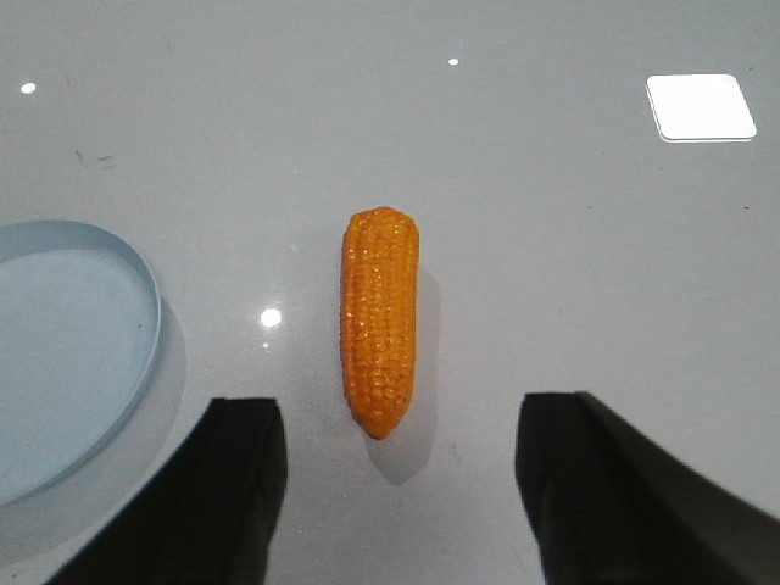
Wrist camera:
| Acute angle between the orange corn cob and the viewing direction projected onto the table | 5° |
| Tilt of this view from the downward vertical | 32° |
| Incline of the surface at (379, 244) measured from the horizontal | 2° |
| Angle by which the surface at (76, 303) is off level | 1° |
